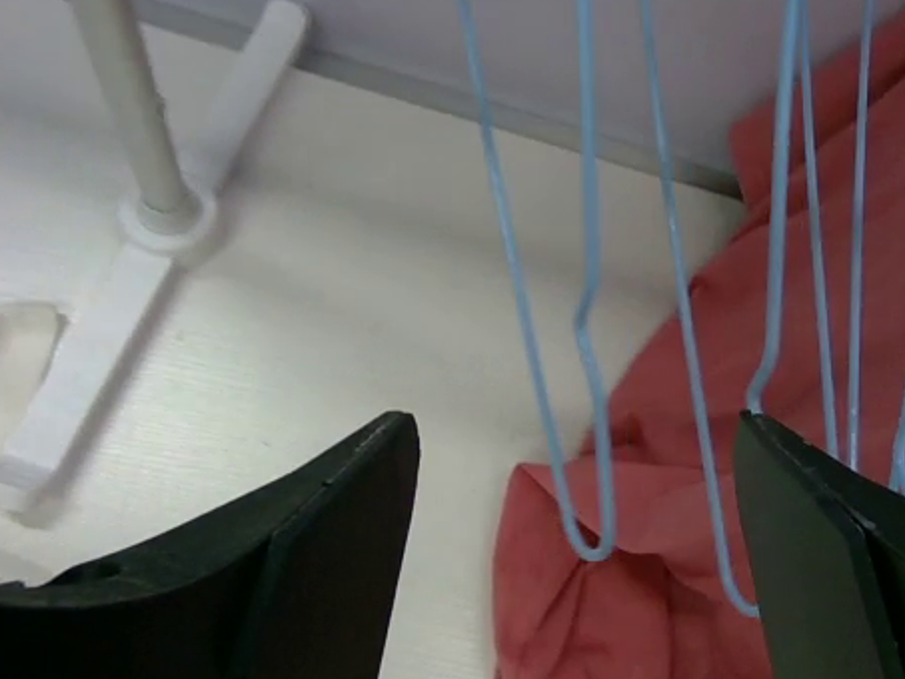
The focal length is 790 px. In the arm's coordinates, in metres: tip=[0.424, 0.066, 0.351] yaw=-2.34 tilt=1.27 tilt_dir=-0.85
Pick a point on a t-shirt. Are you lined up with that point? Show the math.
T-shirt: at (626, 652)
Where the gripper would land if lowered vertically: (418, 578)
Error right in the image ≈ 0.121 m
Error up in the image ≈ -0.040 m
Image right, in the arm's axes = (cos(yaw), sin(yaw)) = (cos(-2.34), sin(-2.34)) = (-0.696, -0.718)
Image up, in the arm's axes = (-sin(yaw), cos(yaw)) = (0.718, -0.696)
Move = error right * image right + error up * image up = 0.121 * (-0.696, -0.718) + (-0.040) * (0.718, -0.696) = (-0.113, -0.059) m
Target = tip + move = (0.424, 0.066) + (-0.113, -0.059) = (0.311, 0.007) m
Distance to move = sqrt((-0.113)^2 + (-0.059)^2) = 0.127 m
Lined up (within 0.02 m)? 0.127 >= 0.02, so no
